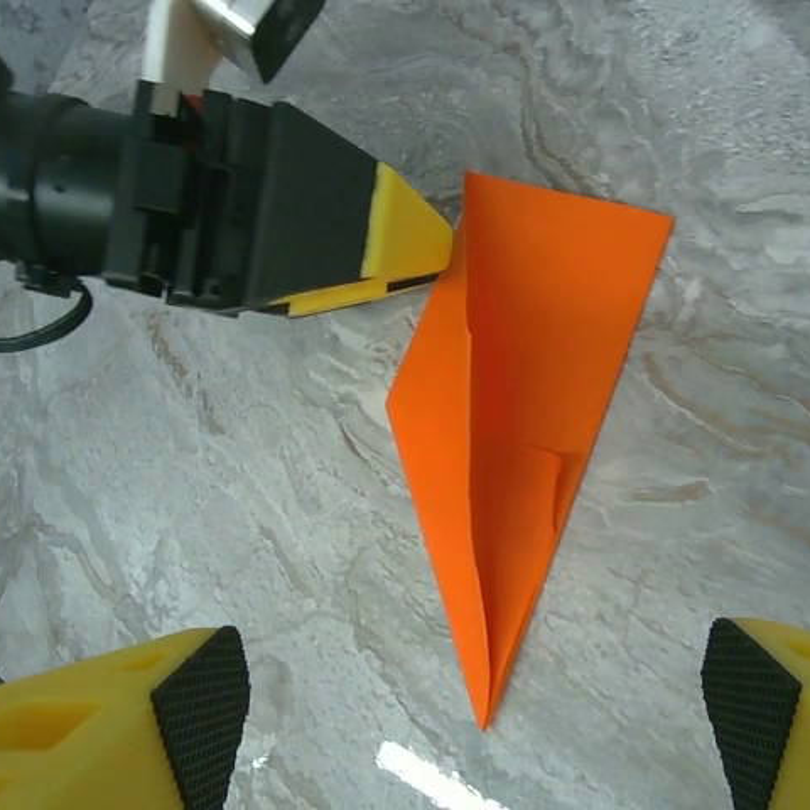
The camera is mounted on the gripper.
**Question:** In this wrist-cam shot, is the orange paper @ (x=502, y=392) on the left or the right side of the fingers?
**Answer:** right

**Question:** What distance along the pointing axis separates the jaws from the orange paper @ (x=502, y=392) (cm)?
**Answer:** 15.5 centimeters

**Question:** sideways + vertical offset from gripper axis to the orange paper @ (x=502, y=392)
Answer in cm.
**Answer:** 1.2 centimeters right and 2.8 centimeters down

